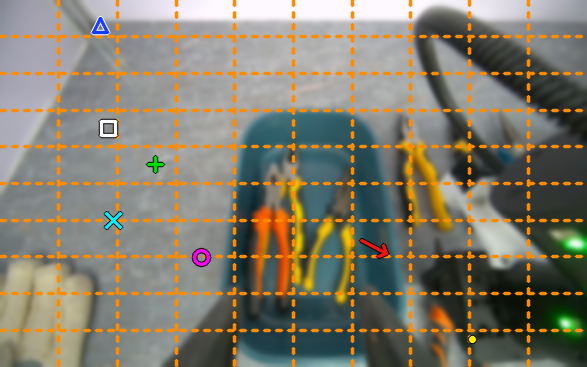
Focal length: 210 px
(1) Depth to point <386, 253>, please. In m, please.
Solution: 0.210 m
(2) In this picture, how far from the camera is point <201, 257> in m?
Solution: 0.260 m
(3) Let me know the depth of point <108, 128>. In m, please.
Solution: 0.338 m
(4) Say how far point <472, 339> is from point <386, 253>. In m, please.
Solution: 0.083 m
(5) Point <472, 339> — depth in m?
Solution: 0.137 m
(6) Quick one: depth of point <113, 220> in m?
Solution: 0.279 m
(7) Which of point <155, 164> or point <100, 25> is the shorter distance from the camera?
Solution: point <155, 164>
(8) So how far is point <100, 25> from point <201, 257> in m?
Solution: 0.536 m
